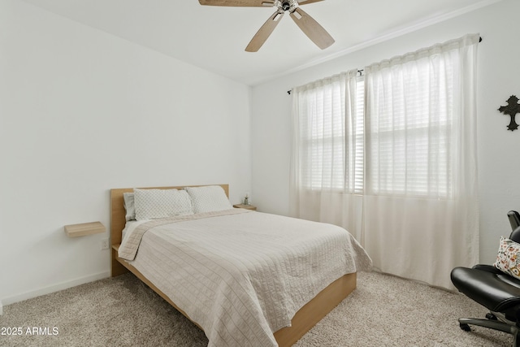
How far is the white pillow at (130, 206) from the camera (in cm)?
264.1
